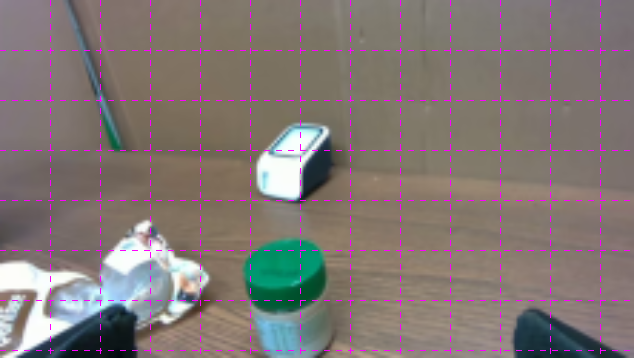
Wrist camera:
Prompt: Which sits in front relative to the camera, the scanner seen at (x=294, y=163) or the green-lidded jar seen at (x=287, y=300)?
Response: green-lidded jar

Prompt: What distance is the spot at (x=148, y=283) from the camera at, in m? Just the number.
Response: 0.383

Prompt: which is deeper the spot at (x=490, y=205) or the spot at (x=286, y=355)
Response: spot at (x=490, y=205)

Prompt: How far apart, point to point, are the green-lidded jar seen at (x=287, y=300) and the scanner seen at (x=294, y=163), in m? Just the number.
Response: 0.323

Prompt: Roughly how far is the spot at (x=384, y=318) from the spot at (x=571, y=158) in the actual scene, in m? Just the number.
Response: 0.386

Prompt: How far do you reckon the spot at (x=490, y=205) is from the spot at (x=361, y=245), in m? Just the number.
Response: 0.198

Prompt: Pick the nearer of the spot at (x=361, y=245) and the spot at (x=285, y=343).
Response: spot at (x=285, y=343)

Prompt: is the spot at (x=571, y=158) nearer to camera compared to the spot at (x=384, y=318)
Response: No.

